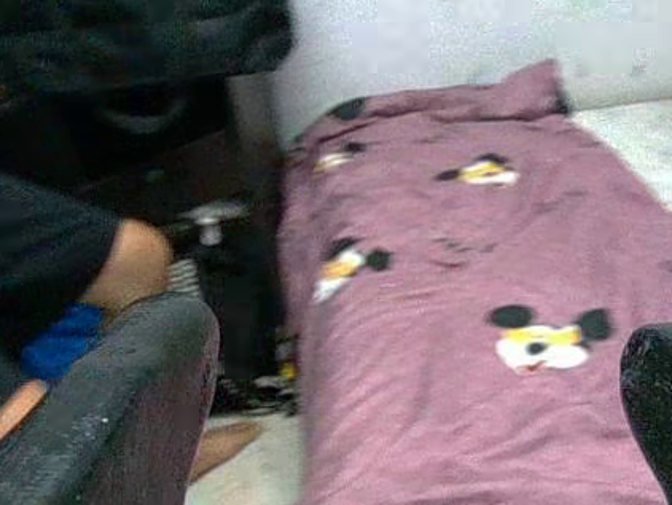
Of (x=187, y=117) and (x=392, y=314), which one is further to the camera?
(x=187, y=117)

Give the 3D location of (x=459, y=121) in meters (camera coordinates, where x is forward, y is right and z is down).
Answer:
(1.258, 0.237, -0.250)

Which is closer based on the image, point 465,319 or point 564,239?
point 465,319

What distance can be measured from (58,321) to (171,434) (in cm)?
89.2

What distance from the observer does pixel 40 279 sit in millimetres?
849

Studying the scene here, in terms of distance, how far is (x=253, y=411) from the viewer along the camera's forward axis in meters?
1.197

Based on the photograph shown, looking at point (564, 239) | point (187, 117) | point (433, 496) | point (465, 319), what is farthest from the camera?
point (187, 117)

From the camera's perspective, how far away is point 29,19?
955 mm

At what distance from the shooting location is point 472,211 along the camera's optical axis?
3.080ft

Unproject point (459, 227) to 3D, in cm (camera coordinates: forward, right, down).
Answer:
(90.7, 17.3, -3.5)

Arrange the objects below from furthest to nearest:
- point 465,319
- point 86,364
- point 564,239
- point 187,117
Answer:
point 187,117
point 564,239
point 465,319
point 86,364

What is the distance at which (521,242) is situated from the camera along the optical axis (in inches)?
33.04

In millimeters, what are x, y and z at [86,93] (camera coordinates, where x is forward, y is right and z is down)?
(977, -356, -226)

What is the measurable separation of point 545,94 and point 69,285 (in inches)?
35.09

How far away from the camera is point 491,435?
55.0cm

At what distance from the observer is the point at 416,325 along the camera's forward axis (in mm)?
720

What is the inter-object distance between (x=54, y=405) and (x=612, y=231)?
849 millimetres

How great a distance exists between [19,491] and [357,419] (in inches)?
22.53

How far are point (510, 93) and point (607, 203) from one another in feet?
1.380

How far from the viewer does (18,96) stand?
1001 millimetres

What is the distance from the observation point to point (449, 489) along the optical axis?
507 millimetres

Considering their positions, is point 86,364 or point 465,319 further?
point 465,319

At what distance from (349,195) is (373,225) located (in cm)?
12.7
